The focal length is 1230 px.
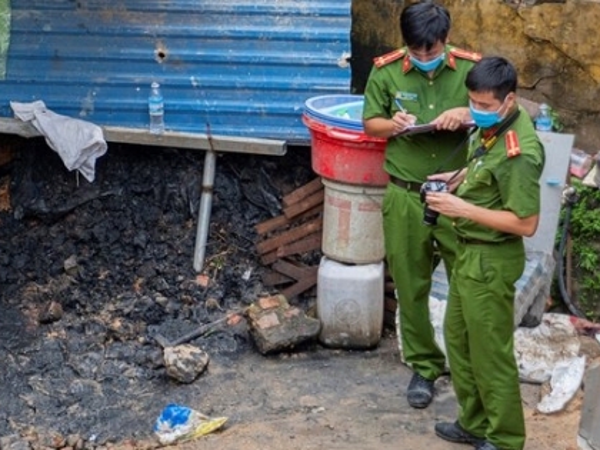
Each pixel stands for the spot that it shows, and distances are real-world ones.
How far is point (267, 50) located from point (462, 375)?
2.93 meters

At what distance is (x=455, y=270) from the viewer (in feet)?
20.0

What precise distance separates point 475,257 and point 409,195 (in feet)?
3.24

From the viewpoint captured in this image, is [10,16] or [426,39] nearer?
[426,39]

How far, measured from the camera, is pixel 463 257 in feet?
19.6

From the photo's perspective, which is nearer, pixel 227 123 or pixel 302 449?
pixel 302 449

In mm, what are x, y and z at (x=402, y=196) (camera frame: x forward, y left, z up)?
(6803, -568, 159)

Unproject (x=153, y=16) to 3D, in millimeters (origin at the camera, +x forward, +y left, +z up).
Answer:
(8305, 985, 1404)

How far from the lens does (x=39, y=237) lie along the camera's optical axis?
8.35 m

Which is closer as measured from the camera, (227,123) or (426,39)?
(426,39)

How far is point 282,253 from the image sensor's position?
821cm

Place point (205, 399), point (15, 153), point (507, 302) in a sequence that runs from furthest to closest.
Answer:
point (15, 153) > point (205, 399) > point (507, 302)

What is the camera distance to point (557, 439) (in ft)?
21.8

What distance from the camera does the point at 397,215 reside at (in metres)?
6.83

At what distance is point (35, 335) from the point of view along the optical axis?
7.88m

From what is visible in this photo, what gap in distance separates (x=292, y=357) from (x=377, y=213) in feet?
3.51

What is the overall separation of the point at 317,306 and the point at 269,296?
418mm

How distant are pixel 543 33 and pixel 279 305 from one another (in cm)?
248

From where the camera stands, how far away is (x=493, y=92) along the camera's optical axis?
5.67 meters

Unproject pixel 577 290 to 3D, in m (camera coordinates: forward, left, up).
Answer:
(7.91, -1.81, -0.43)

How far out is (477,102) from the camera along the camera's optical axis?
5725mm

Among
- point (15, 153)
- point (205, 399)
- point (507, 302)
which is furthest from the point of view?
point (15, 153)

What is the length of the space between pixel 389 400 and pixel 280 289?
4.61 feet
